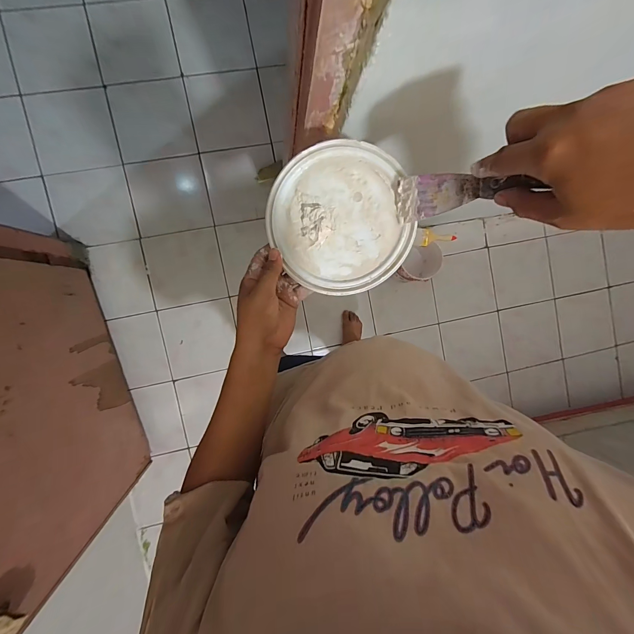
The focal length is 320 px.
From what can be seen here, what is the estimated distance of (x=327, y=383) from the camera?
392 millimetres

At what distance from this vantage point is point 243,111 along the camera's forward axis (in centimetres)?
139.3

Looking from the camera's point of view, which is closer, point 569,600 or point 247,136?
point 569,600

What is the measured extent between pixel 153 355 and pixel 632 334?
2.30 meters

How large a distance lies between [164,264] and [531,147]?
54.63 inches

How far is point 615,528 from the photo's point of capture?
19.4 cm

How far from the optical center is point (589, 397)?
64.16 inches

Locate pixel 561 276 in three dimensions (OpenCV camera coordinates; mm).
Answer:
(1212, -199, 1579)

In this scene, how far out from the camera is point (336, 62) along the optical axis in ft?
1.10

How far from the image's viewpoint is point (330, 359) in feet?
1.43

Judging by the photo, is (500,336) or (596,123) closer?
(596,123)

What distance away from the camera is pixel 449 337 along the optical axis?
151.7 cm

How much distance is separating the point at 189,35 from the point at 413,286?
4.730ft

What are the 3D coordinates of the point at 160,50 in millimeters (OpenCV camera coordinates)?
(-653, -1110, 1329)

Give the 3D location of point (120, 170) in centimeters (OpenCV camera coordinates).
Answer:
(-81.3, -60.6, 132.1)

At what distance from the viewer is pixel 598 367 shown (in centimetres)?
162.7

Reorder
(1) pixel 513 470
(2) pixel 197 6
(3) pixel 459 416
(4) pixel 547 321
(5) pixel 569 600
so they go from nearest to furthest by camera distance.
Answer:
1. (5) pixel 569 600
2. (1) pixel 513 470
3. (3) pixel 459 416
4. (2) pixel 197 6
5. (4) pixel 547 321

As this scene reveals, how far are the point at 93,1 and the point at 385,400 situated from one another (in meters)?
1.92

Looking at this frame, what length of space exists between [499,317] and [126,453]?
1.71 meters

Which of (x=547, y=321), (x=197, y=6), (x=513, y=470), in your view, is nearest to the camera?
(x=513, y=470)

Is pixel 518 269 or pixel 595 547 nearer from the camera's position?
pixel 595 547

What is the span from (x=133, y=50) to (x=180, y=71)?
0.645 ft

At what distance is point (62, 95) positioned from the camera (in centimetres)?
129.8
